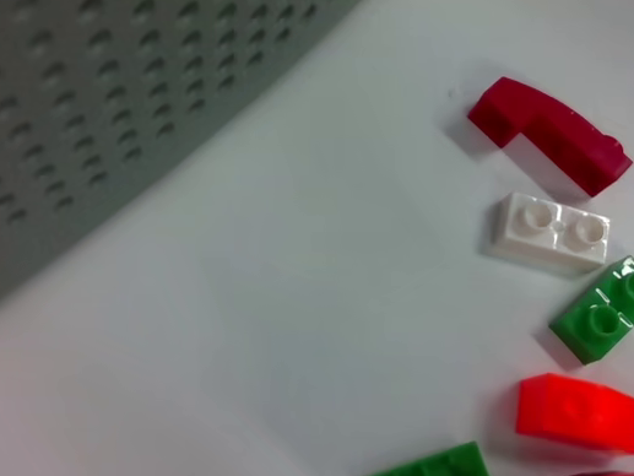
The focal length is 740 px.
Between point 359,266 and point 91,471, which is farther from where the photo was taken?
point 359,266

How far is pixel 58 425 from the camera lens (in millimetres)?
202

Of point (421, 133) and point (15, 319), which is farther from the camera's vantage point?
point (421, 133)

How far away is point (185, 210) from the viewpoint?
0.22 meters

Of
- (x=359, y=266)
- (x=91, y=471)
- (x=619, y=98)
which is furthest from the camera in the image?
(x=619, y=98)

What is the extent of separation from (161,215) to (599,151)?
0.13 metres

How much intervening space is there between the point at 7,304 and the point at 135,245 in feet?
0.12

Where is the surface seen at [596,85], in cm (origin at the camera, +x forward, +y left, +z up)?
(25.5, -9.4, 5.1)

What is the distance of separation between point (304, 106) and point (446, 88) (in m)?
0.05

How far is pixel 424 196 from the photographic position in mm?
235

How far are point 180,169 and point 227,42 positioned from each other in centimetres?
6.1

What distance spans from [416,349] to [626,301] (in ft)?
0.21

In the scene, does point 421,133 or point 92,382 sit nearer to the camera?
point 92,382

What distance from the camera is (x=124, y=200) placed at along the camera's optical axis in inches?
8.20

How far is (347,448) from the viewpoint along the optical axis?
0.21 metres

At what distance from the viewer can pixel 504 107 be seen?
0.23 metres

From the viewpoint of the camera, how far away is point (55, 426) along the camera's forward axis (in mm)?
202

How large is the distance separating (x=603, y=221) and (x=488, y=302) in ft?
0.14

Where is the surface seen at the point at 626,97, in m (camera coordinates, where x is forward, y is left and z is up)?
(0.255, -0.104, 0.047)

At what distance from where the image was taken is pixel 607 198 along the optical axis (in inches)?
9.60

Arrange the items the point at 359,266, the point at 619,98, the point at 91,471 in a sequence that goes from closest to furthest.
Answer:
the point at 91,471
the point at 359,266
the point at 619,98

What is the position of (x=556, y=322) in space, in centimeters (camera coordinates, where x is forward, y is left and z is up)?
(22.5, -7.1, -2.5)

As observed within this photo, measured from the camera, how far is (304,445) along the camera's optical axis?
0.685 feet
